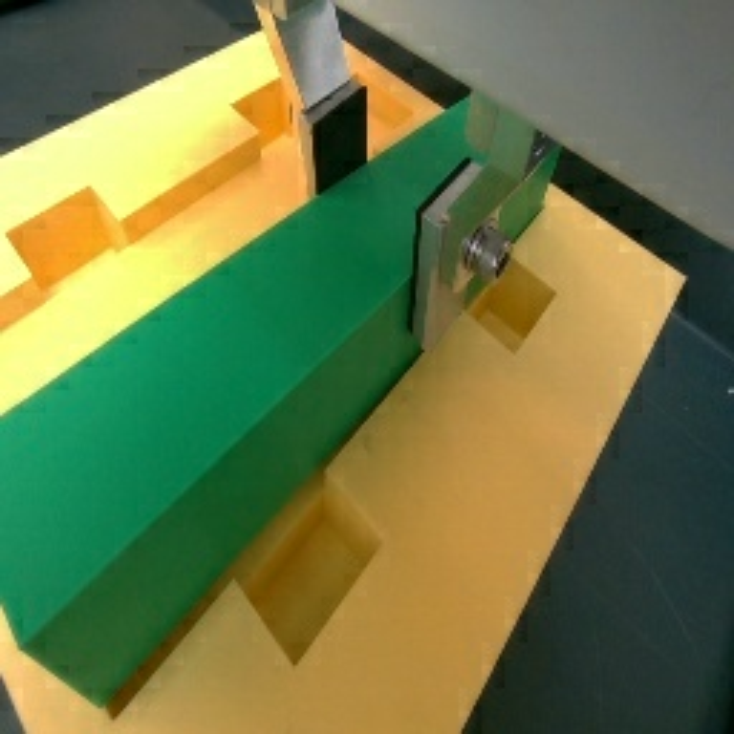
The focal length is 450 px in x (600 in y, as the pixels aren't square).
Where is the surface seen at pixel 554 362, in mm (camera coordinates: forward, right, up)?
(155, 68, 1)

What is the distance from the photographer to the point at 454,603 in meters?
0.115

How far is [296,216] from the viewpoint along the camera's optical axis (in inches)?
5.08

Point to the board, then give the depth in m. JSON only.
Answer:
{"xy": [546, 460], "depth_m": 0.136}

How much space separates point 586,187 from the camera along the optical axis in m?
0.256

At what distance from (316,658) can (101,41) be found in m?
0.375

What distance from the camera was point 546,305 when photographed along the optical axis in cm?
17.6

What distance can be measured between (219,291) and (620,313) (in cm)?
14.5

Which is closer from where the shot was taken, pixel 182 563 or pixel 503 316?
pixel 182 563

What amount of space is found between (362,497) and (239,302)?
0.173ft

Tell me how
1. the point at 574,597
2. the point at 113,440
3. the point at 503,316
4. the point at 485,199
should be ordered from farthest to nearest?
the point at 503,316 → the point at 574,597 → the point at 485,199 → the point at 113,440

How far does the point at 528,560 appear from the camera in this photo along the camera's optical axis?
0.121m

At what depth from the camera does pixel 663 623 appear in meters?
0.171

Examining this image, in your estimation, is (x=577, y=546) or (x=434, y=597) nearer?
(x=434, y=597)

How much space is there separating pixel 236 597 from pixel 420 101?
19.4 cm

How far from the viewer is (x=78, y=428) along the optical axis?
9.0 cm

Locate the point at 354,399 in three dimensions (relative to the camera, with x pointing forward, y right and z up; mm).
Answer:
(127, -1, -7)

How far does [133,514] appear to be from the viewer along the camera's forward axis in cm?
8.2
